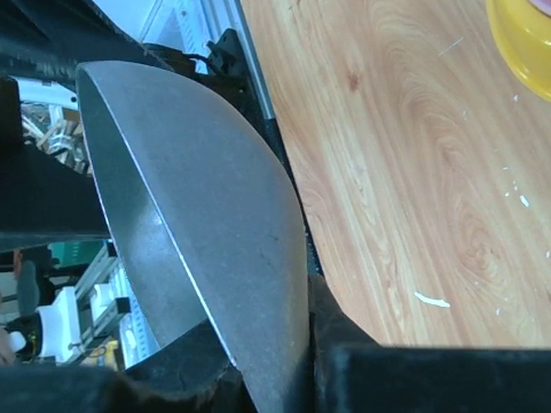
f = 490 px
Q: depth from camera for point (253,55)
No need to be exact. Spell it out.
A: Fifty-nine centimetres.
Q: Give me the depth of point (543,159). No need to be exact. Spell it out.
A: Thirty-one centimetres.
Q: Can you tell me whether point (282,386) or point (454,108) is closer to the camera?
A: Point (282,386).
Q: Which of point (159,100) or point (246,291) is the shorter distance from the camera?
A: Point (246,291).
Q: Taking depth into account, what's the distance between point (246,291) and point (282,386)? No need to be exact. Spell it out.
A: Two centimetres.
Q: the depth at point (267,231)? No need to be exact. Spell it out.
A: Ten centimetres.
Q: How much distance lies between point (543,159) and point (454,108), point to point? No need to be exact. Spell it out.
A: Eight centimetres.
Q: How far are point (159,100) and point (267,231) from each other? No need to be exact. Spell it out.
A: Four centimetres.
